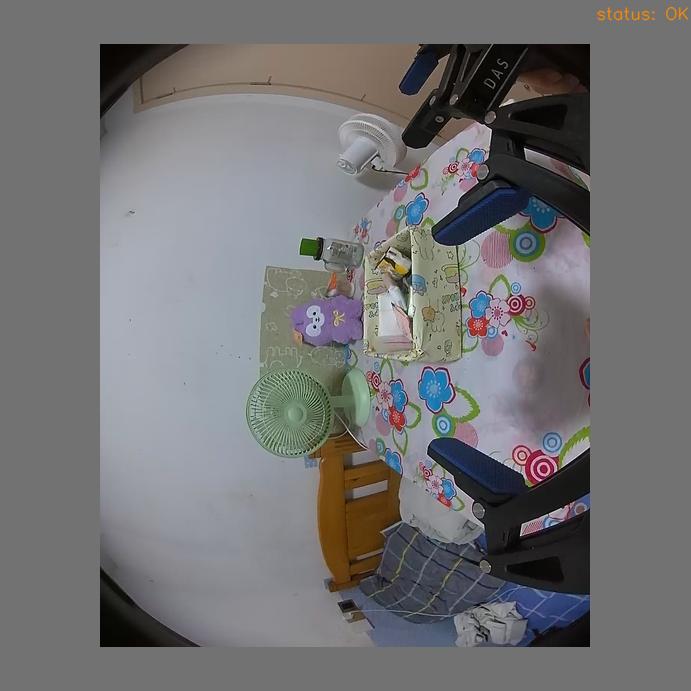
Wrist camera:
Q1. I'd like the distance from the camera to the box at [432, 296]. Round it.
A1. approx. 31 cm

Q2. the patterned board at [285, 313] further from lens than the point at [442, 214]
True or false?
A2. true

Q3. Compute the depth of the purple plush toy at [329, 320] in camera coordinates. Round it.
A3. approx. 65 cm

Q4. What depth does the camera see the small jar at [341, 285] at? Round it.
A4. approx. 71 cm

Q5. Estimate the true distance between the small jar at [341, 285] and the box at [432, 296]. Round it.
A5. approx. 45 cm

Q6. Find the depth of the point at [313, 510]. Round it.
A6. approx. 71 cm

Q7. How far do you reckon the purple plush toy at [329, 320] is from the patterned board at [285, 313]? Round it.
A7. approx. 18 cm

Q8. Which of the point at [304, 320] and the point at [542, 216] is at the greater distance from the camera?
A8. the point at [304, 320]

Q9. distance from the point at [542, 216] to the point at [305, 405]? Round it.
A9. approx. 57 cm

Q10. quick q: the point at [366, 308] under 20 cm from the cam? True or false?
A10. false

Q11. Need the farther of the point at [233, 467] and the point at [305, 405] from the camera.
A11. the point at [233, 467]

